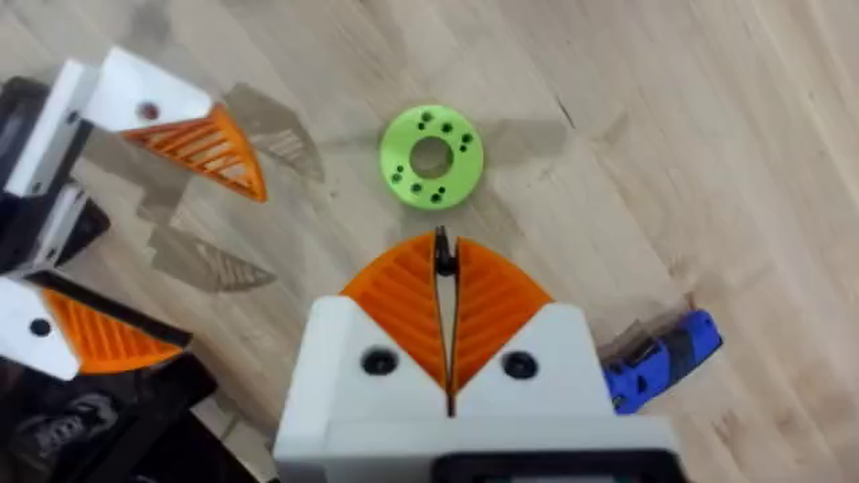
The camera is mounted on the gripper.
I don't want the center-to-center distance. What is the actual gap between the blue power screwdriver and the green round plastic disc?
20.9 cm.
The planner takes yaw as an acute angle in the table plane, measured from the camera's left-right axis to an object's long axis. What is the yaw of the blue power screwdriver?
32°.
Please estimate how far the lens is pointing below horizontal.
76°.
